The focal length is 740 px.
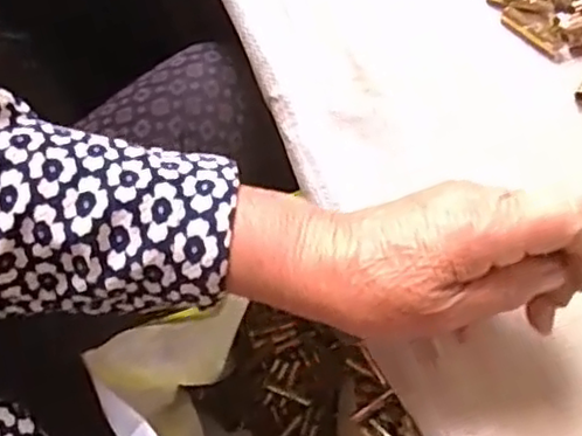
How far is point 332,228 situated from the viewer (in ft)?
1.06

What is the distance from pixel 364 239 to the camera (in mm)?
312

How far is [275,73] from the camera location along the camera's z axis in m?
0.41

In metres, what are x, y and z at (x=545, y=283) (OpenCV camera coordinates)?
(0.106, 0.026, 0.315)

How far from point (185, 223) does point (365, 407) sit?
338mm

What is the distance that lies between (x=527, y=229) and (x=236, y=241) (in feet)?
0.39

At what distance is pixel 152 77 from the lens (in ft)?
1.58

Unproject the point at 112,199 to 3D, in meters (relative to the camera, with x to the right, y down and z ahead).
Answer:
(-0.076, -0.008, 0.315)

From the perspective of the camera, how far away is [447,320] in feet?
1.01

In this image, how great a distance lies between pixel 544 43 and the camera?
17.04 inches

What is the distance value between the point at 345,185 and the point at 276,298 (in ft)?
0.31

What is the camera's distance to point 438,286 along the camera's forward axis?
298mm

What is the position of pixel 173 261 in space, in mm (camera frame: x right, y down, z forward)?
(-50, 18, 316)

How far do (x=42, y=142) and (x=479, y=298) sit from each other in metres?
0.20

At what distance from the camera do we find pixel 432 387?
1.165 feet

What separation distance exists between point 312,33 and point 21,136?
0.579 feet

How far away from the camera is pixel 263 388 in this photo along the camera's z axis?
2.176 feet
